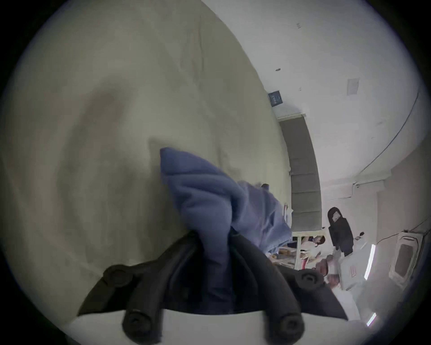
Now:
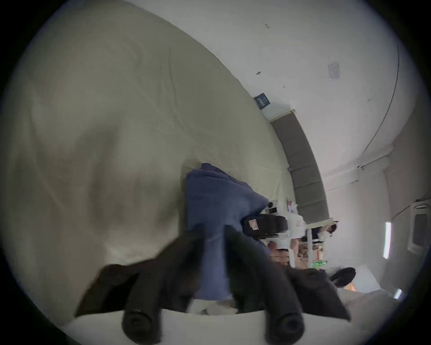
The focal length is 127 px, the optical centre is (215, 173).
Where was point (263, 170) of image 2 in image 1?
[272, 170]
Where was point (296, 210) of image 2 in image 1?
[291, 215]
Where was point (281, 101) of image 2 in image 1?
[293, 103]
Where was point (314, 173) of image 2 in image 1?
[314, 181]
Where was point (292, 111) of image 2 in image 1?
[303, 115]
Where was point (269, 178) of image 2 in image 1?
[275, 179]
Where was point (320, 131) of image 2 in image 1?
[325, 141]
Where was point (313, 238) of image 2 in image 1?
[301, 246]
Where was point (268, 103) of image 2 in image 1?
[280, 102]
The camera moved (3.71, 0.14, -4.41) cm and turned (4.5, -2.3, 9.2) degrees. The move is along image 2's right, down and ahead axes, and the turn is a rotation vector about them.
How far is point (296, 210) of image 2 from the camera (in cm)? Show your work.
Same point in image 1: (291, 215)
Lens distortion: too large to triangulate
Estimated depth ≈ 85.9 cm
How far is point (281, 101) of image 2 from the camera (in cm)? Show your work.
Same point in image 1: (293, 103)
Lens distortion: too large to triangulate
Estimated depth ≈ 109.3 cm
